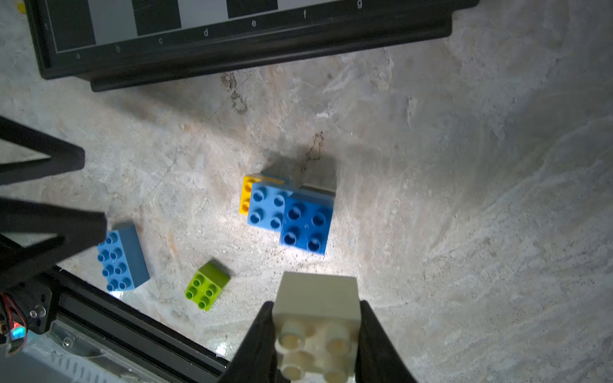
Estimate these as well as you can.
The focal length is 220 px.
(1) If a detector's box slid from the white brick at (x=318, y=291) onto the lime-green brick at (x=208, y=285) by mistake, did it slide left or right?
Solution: left
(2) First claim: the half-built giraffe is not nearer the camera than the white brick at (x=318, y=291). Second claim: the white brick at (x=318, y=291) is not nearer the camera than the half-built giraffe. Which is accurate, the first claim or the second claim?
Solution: the first claim
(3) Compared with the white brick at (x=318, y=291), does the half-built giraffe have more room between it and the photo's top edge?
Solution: no
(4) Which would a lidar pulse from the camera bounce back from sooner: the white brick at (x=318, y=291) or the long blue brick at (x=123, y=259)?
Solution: the white brick
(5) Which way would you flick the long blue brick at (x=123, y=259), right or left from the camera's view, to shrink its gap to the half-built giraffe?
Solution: right
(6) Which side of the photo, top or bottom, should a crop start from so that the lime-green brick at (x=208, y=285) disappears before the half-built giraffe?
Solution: bottom
